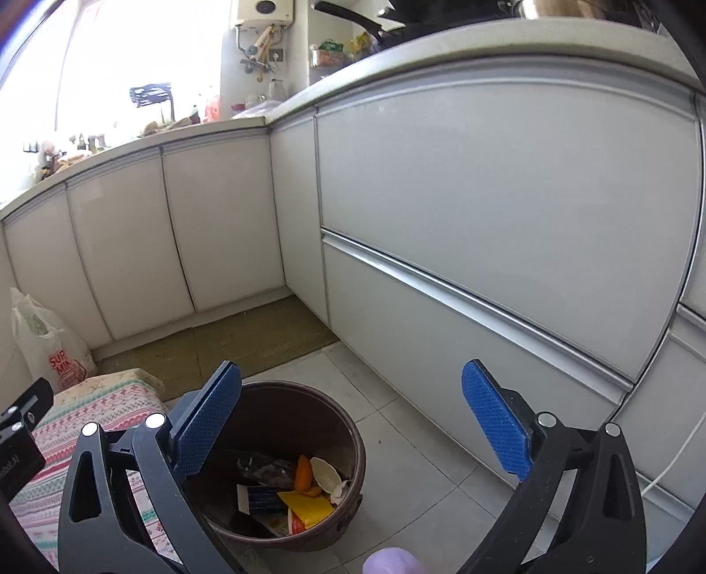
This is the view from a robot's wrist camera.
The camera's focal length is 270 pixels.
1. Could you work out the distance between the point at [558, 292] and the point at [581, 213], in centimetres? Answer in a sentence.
distance from the point at [558, 292] to the point at [581, 213] is roughly 9.7 centimetres
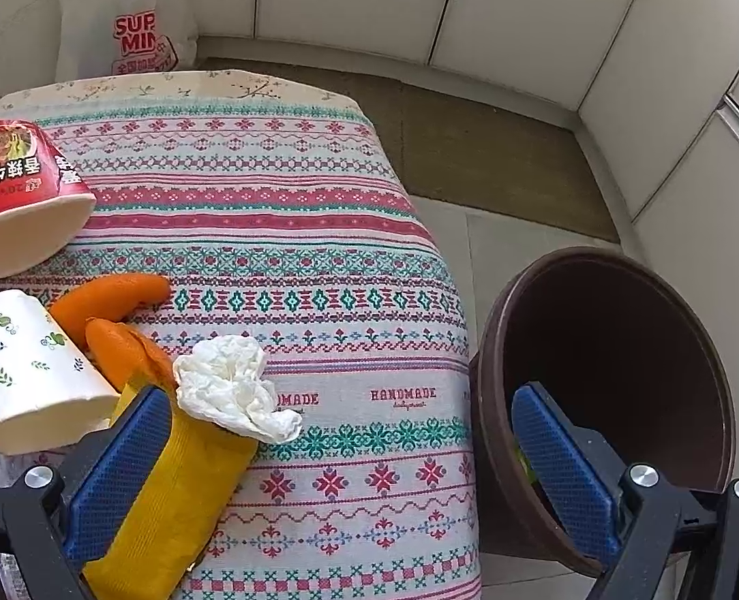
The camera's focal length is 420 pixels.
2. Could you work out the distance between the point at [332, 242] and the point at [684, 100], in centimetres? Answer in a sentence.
distance from the point at [332, 242] to the point at [684, 100] is roughly 71.2 centimetres
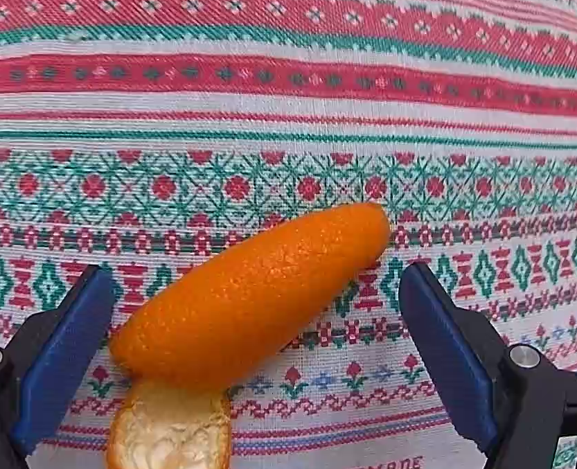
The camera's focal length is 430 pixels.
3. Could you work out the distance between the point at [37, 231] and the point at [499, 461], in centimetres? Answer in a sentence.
distance from the point at [37, 231] to the point at [499, 461] is roughly 13.2 centimetres
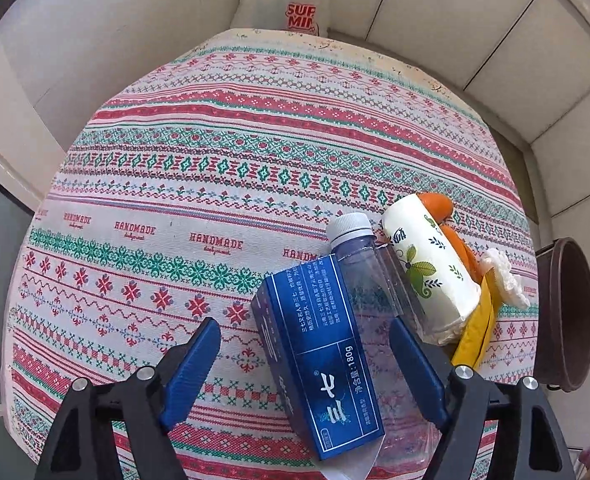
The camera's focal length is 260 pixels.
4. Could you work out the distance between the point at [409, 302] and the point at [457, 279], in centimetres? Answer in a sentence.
distance from the point at [409, 302] to the point at [457, 279] is roughly 3.3 centimetres
